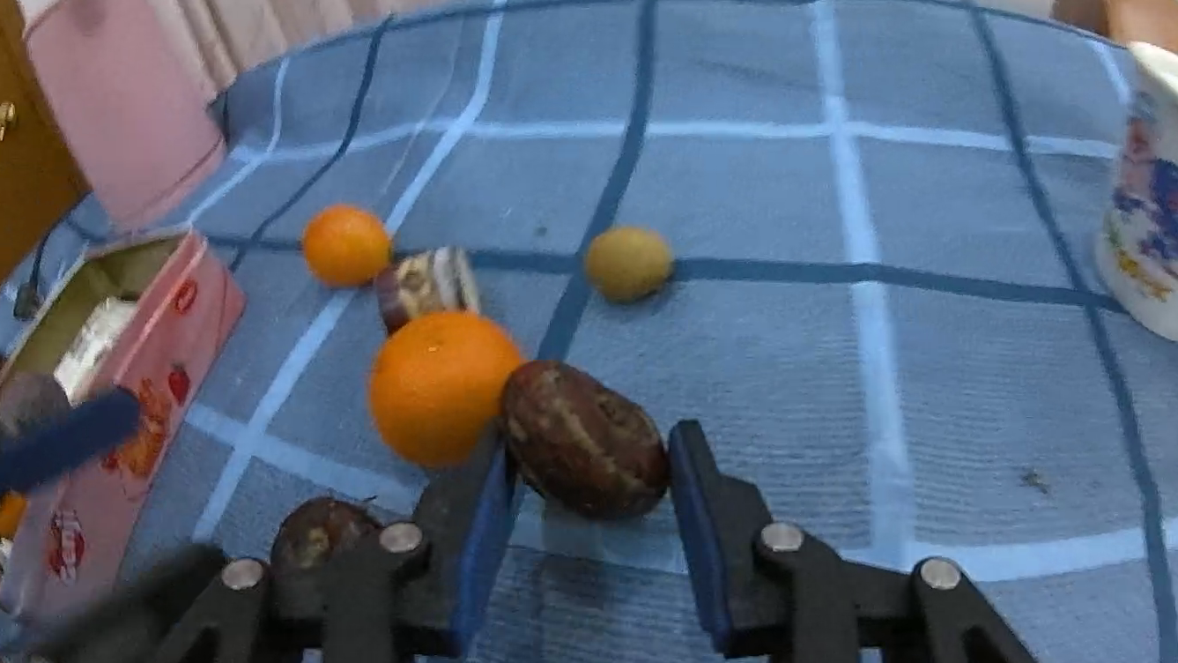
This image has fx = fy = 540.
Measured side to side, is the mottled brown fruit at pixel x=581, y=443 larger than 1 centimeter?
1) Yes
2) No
1
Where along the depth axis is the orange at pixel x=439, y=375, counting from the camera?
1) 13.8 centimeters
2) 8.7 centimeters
1
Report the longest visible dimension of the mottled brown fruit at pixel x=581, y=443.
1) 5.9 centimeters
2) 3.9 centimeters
2
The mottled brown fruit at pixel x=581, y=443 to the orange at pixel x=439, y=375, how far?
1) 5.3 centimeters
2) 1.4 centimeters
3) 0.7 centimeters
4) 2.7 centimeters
1
